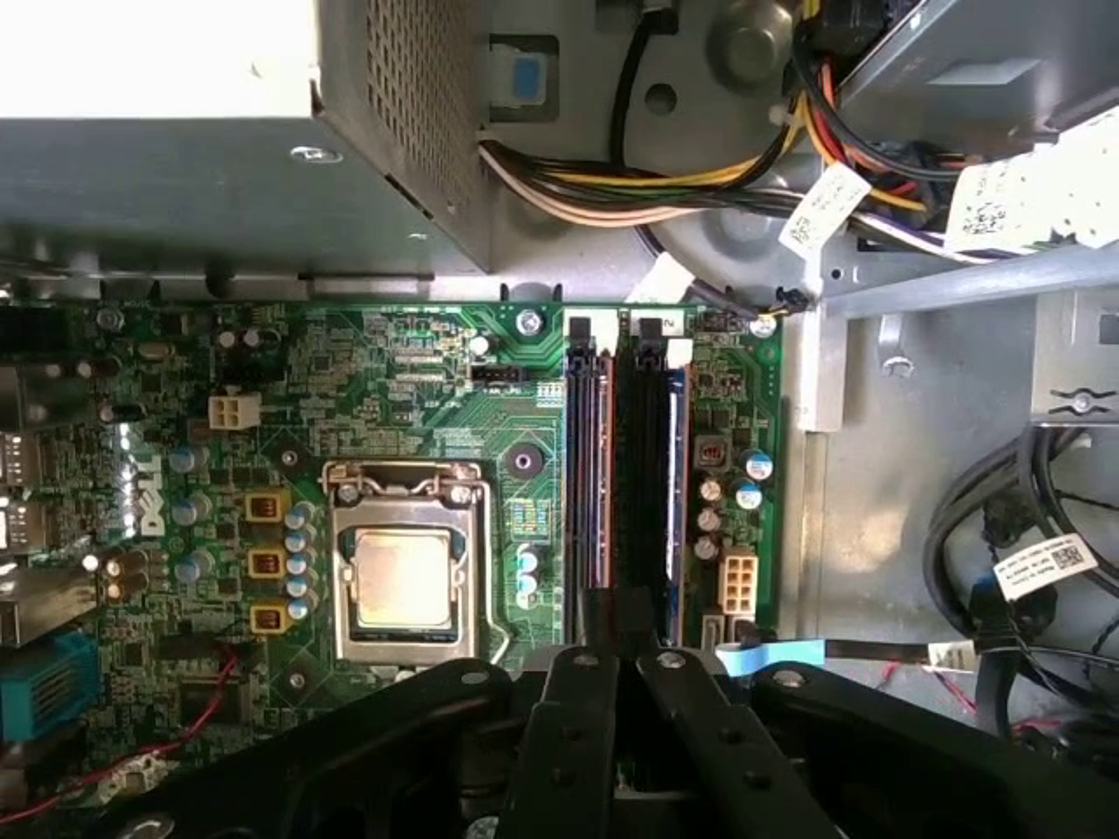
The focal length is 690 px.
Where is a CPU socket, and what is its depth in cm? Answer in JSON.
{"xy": [410, 523], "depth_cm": 21.8}
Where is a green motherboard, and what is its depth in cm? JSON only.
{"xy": [317, 490], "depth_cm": 22.1}
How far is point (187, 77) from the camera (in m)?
0.071
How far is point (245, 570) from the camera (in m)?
0.225
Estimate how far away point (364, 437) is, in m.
0.219
